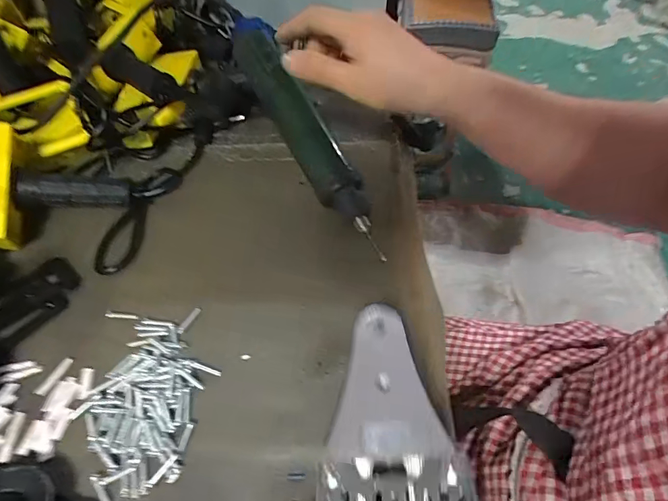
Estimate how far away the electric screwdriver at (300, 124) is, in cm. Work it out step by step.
Opposite edges: (237, 18), (383, 260)
Real size across the view ≈ 25.4 cm
Size in pixels = √((383 - 237)² + (260 - 18)²) = 283 px
Focal length ≈ 420 px
Depth = focal length · real size / size in pixels = 420 · 25.4 / 283 = 37.7 cm
